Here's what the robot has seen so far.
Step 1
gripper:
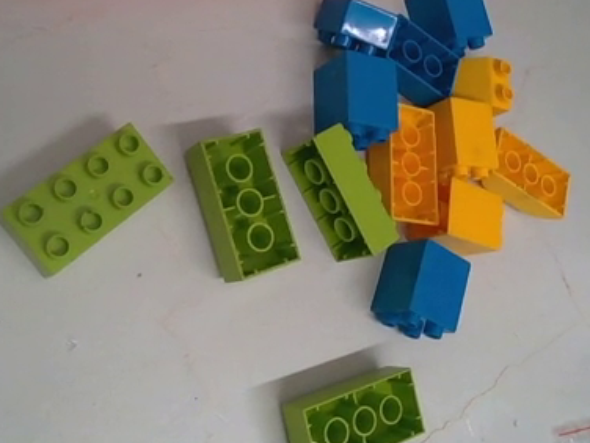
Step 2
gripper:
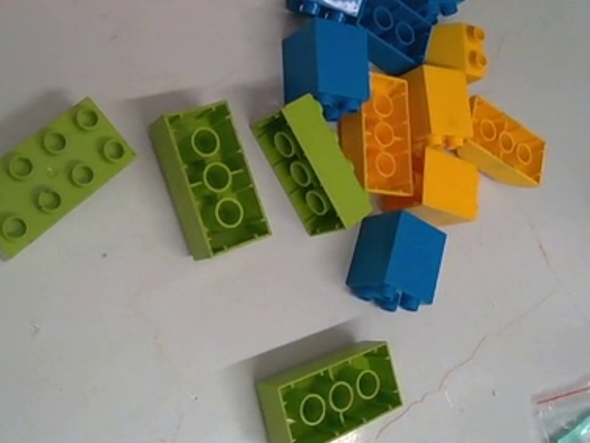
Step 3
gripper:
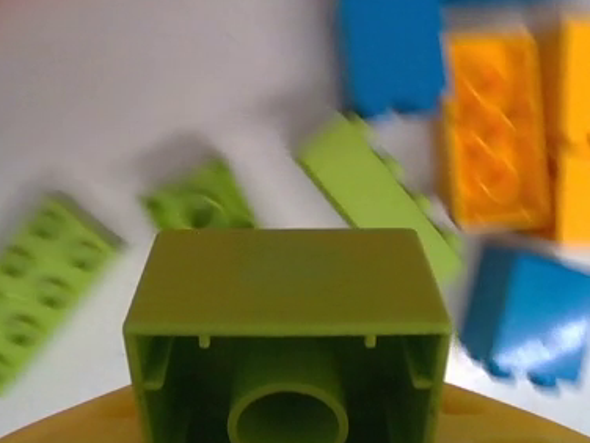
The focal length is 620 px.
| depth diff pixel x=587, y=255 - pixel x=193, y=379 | 161mm. |
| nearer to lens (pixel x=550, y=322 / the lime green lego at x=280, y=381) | The lime green lego at x=280, y=381. |
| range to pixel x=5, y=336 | 200mm. |
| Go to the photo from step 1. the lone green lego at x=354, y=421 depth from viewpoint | 285mm. |
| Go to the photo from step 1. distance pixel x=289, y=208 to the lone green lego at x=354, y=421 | 104mm. |
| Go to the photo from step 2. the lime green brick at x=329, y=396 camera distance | 279mm. |
